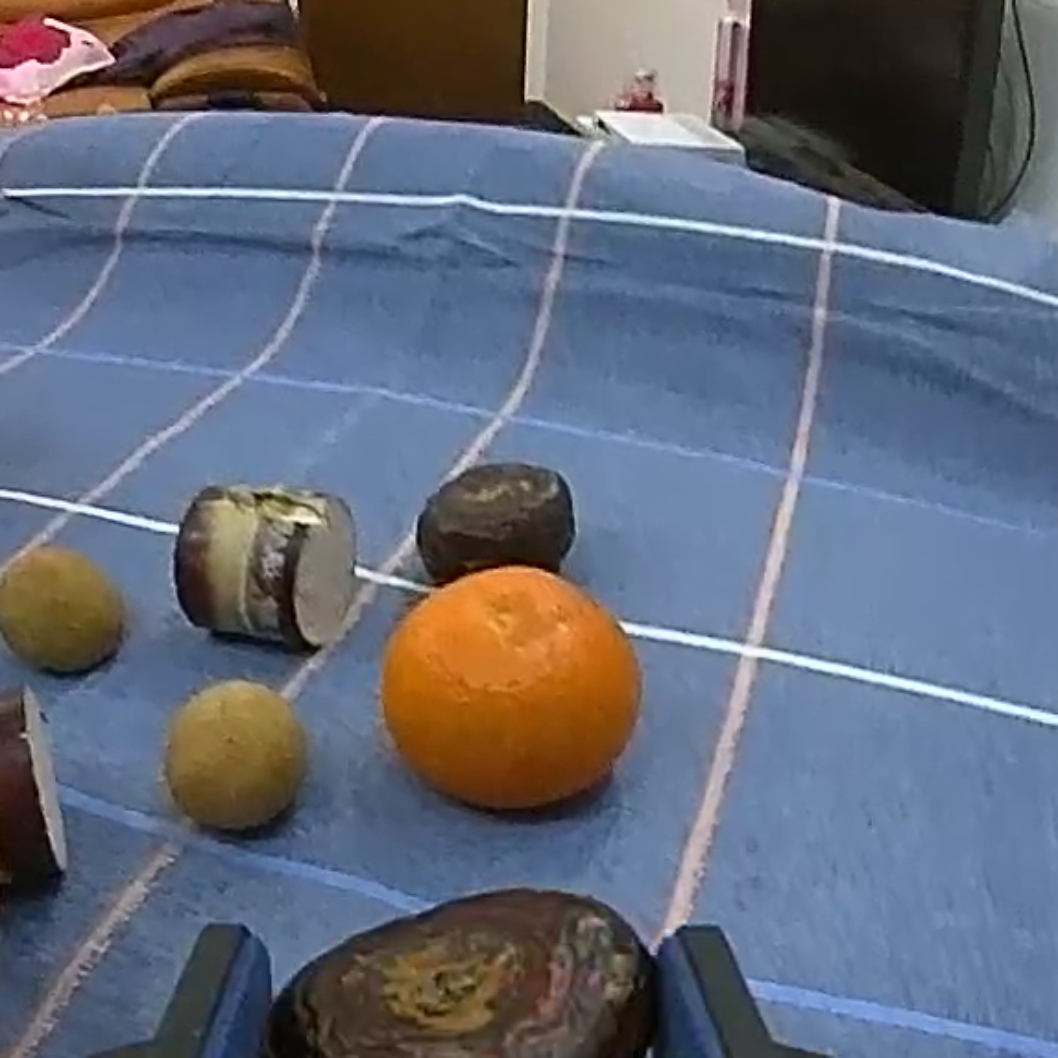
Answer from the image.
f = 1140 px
- Suppose a robot drags the small green-brown round fruit at [239, 746] a little to the right. Relative to the image, is that away from the centre or toward the centre? Answer in JSON.
- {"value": "toward the centre"}
- Suppose the small green-brown round fruit at [239, 746] gets nudged to the left in the picture; would it end up more centred? Answer in JSON.
- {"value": "no"}
- If a portrait-mode effect kept the foreground crisp and blurred the background, which of the dark brown fruit at [464, 1047] or the small green-brown round fruit at [239, 746] would end up sharper? Answer in JSON.
- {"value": "the dark brown fruit"}
- Relative to the small green-brown round fruit at [239, 746], does the dark brown fruit at [464, 1047] belong to the foreground or the background of the shot? Answer in JSON.
- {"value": "the foreground"}
